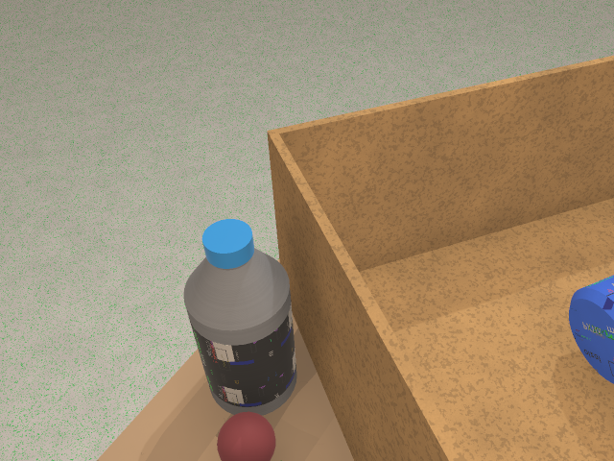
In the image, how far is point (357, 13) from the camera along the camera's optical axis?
2790 millimetres

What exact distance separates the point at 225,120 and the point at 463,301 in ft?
5.672

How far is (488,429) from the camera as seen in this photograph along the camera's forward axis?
1.266 ft

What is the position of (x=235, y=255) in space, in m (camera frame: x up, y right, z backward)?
(-0.015, -0.042, -0.314)

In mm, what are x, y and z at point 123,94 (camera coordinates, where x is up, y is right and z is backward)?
(567, -767, -2245)

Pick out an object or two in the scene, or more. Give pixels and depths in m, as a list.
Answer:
- ball (247,438): 0.350 m

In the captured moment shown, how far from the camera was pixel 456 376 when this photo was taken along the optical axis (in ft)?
1.370

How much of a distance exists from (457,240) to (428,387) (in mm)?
164

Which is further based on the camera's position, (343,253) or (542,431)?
(542,431)

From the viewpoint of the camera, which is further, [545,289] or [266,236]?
[266,236]

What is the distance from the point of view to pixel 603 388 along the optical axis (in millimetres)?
406

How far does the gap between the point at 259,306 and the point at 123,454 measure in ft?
0.529

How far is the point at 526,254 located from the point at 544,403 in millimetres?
156

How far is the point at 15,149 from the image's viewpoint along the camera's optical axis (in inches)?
77.61

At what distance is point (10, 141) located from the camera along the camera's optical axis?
6.595ft

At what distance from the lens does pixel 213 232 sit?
324 millimetres

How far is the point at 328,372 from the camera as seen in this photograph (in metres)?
0.383

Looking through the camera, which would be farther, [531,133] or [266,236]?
[266,236]
